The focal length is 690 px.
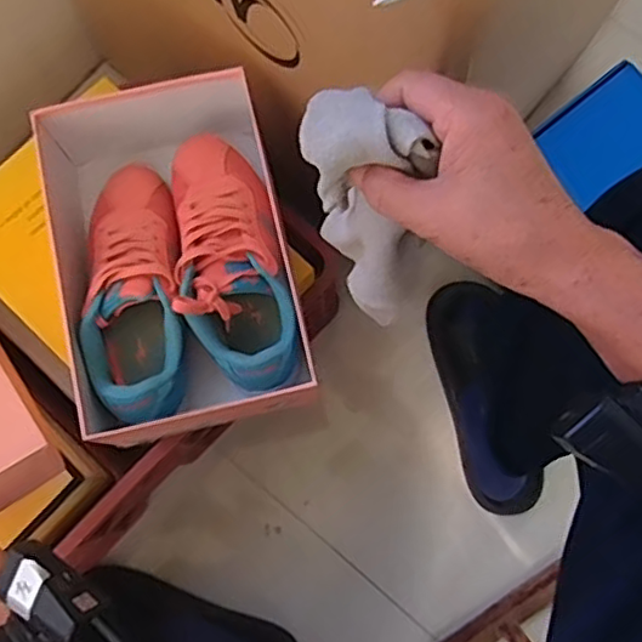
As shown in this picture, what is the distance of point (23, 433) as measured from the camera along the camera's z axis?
549 millimetres

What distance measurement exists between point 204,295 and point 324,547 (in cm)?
40.3

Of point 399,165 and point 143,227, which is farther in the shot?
point 143,227

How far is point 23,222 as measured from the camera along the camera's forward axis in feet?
2.22

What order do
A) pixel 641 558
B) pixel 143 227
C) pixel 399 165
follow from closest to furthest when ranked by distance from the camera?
pixel 399 165
pixel 641 558
pixel 143 227

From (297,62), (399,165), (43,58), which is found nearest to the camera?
(399,165)

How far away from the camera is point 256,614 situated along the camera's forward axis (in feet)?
2.56

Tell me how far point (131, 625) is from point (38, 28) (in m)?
0.71

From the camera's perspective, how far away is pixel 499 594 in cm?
80.6

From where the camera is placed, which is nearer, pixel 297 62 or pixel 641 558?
pixel 641 558

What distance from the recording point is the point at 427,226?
1.093 feet

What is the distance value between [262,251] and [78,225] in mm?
211

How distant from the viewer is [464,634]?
2.525ft

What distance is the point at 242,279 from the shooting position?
0.56 meters

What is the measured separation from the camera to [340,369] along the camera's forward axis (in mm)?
1234

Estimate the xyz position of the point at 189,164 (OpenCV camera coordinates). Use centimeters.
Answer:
(-11.5, -13.7, 60.6)

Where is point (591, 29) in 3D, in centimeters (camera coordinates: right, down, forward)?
(32.4, -34.8, 82.6)

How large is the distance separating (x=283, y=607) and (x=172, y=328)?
1.319 ft

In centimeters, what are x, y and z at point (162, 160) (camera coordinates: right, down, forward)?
(-15.1, -15.3, 66.1)

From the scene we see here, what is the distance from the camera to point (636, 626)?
41.3 cm

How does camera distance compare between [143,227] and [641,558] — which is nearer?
[641,558]

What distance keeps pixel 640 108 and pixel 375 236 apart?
575 millimetres

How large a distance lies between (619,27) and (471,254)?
765 mm
